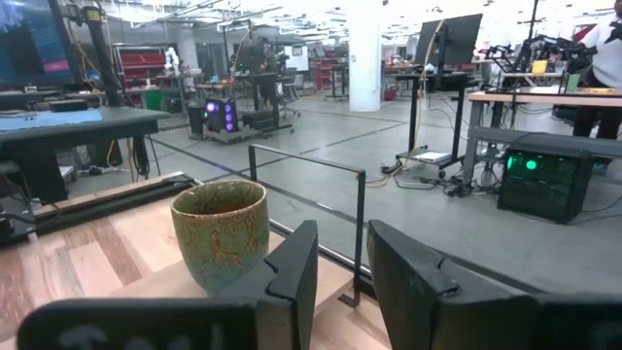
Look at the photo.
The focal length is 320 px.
(1) What is the distance between the surface at 484,79 and the surface at 432,194, measured point to point (feet)?
Solution: 4.3
(2) Between the surface at 554,215 and the surface at 366,167, what's the distance (feet)?
Solution: 5.4
(3) What is the true 3D distance from the surface at 582,288 to the surface at 427,45 (feet)?
Solution: 7.4
(4) Tell me if the surface at 432,194 is nearer to the camera than 6 ft. True or false?
Solution: false
(5) Need the closer of the surface at 582,288 and the surface at 427,45 to the camera.
Solution: surface at 582,288
(6) quick q: the surface at 366,167 under 9 ft from the cam? True or false?
Solution: false
